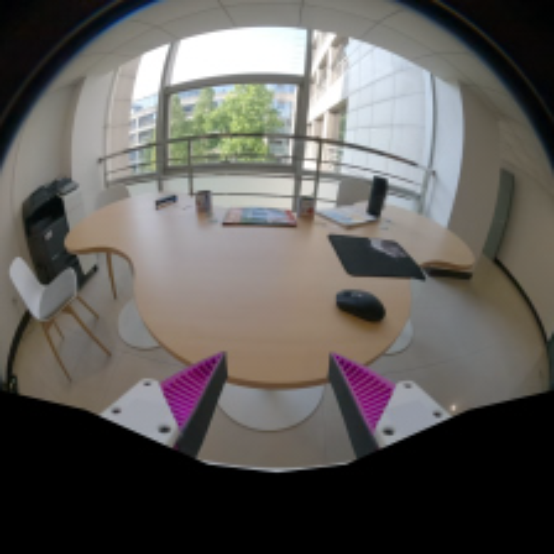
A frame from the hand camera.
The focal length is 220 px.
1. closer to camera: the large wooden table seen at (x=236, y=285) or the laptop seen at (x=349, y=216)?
The large wooden table.
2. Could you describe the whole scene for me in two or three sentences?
This is a bright office room with a curved wooden table in the middle, holding a few desk items. Behind it, a big window with a metal railing looks out on green trees and pale buildings. A white chair and a black office machine stand on the left, and two gripper fingers with magenta ridged pads reach in from the bottom.
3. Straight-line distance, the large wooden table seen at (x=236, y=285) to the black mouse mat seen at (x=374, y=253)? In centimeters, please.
About 45.6 cm.
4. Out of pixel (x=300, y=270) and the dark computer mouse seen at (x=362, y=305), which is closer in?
The dark computer mouse seen at (x=362, y=305).
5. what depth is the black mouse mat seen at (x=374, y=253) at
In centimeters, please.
About 65.6 cm.
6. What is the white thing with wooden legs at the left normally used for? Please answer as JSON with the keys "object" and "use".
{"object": "chair", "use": "sitting on"}
